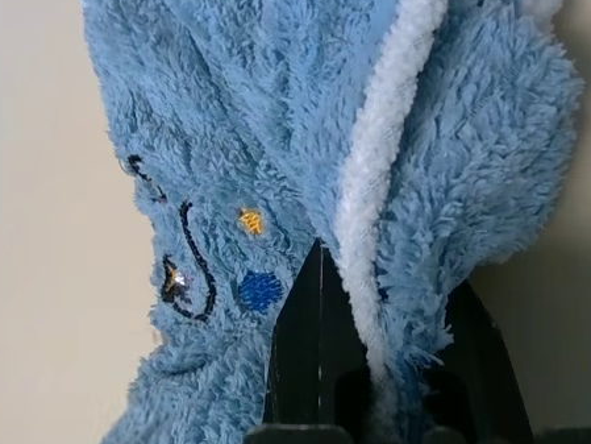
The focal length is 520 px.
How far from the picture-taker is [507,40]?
0.083m

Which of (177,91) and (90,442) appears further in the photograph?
(90,442)

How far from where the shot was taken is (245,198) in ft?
0.423

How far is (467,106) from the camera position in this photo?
85 millimetres

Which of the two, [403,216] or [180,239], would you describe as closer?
[403,216]

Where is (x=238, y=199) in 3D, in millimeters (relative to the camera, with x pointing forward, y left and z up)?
(130, 14, 6)

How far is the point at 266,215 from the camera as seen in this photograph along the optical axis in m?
0.127

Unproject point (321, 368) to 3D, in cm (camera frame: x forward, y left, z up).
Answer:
(8.1, -0.4, -2.3)

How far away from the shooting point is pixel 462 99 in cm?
8.5

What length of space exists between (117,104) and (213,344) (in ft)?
0.230

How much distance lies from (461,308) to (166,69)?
0.093 metres

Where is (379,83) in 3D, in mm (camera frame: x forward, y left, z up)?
(86, -14, 24)

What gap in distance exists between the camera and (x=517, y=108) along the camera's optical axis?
0.274ft

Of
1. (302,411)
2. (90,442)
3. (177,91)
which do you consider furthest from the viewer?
(90,442)

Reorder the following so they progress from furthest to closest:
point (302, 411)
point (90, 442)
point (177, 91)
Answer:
point (90, 442) → point (177, 91) → point (302, 411)

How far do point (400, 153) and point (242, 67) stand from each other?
0.160 ft

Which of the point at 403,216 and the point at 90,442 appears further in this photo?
the point at 90,442

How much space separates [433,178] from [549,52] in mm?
28

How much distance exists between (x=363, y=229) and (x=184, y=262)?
68mm

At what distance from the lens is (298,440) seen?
2.53 inches

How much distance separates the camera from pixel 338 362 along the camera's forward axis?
0.082 m

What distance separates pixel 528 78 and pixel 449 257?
1.30 inches

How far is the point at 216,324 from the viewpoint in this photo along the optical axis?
13.5 cm
